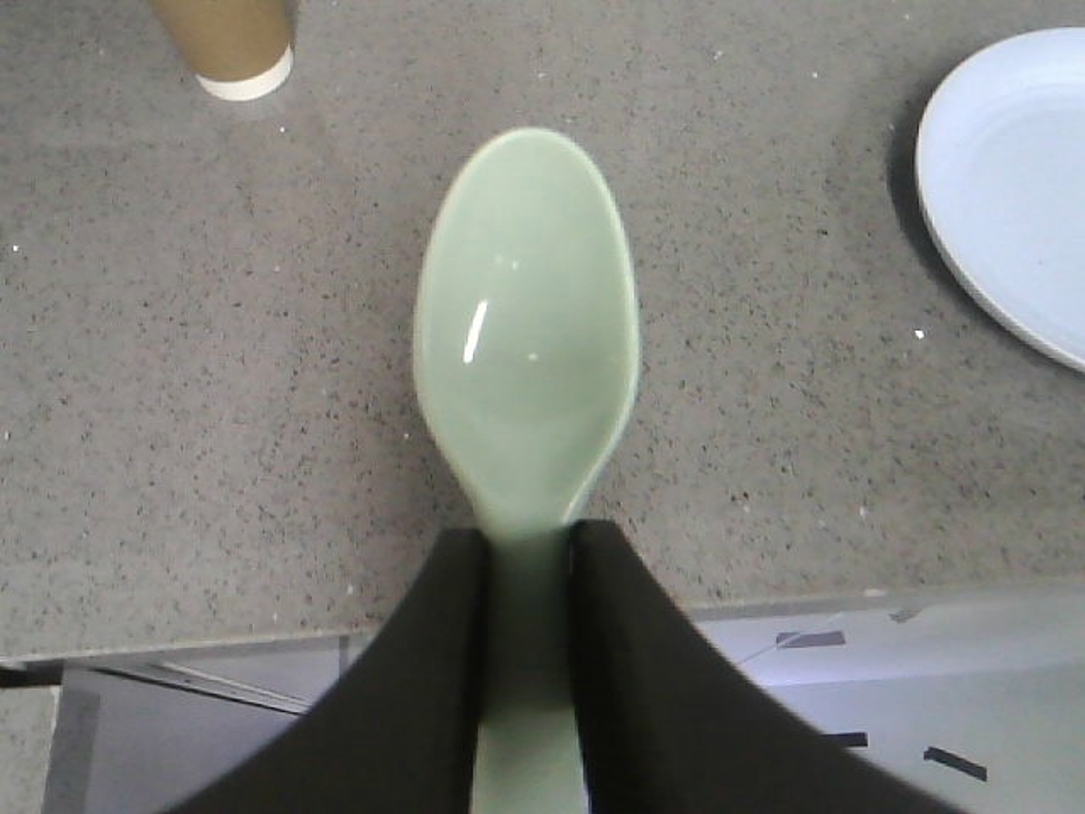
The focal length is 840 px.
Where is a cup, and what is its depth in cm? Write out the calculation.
Pixel: (234, 46)
Opposite edges: (180, 50), (292, 50)
Span in the image = 292 - 180 = 112 px
True span: about 6.2 cm
Depth = focal length * true span / span in the image = 840 * 6.2 / 112 = 46.5 cm
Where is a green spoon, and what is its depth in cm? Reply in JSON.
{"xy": [526, 312], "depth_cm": 13.3}
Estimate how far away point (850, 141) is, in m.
0.47
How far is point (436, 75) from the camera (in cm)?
50.3
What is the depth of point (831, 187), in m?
0.46
